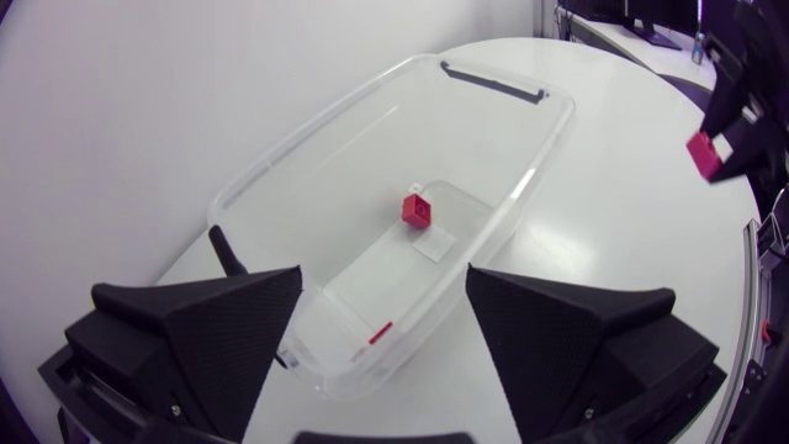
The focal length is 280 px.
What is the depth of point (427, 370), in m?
0.242
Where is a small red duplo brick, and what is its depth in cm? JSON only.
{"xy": [414, 204], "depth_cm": 33.3}
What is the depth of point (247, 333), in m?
0.063
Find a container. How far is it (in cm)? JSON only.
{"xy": [374, 297], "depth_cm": 30.7}
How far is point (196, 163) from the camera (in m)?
0.398
